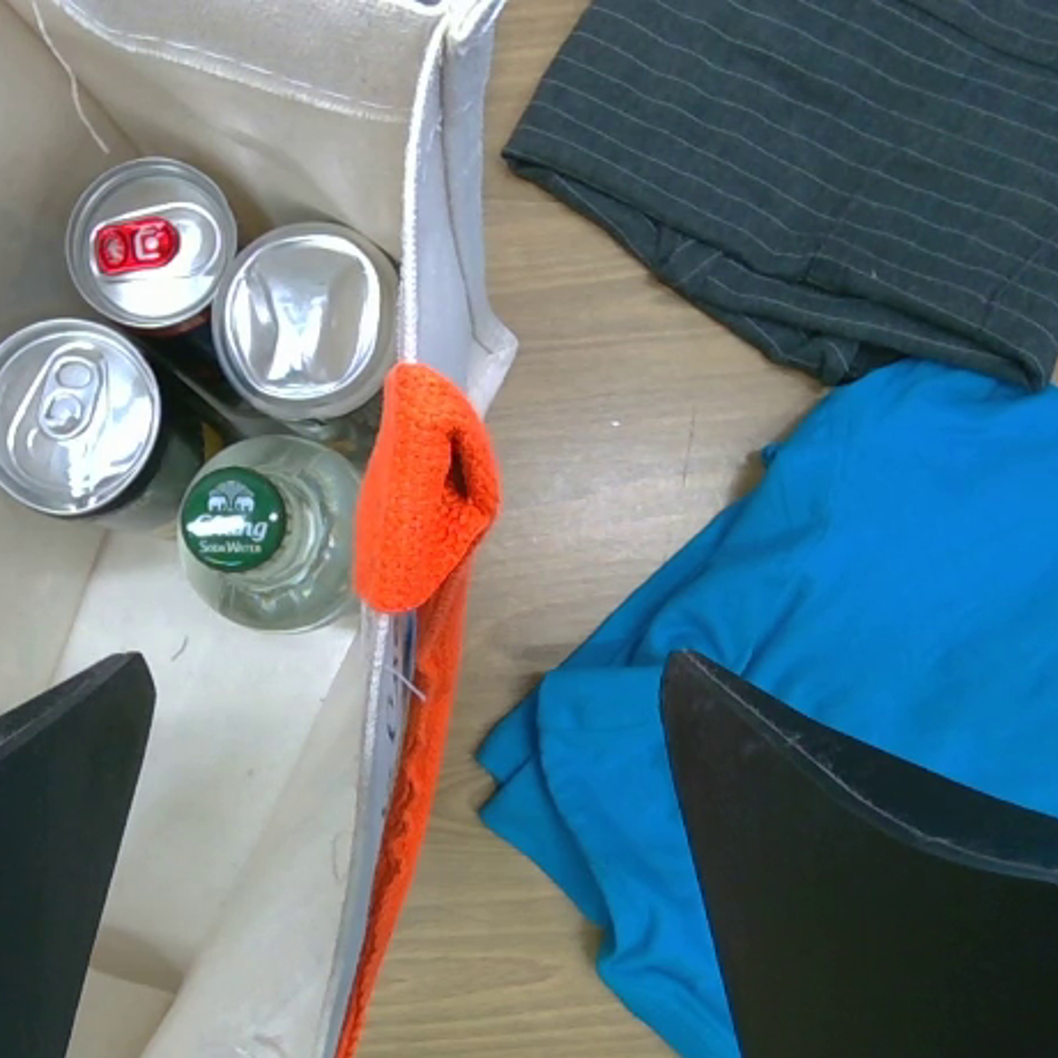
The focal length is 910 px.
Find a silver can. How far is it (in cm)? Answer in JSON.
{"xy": [150, 231], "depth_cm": 26.6}
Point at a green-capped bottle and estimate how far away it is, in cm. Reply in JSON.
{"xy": [270, 507], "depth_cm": 22.9}
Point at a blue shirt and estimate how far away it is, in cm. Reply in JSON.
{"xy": [939, 576], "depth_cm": 36.7}
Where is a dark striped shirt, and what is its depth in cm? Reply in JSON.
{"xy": [872, 182], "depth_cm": 37.8}
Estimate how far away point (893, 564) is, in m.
0.364
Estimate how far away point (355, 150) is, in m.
0.188
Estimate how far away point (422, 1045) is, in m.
0.390
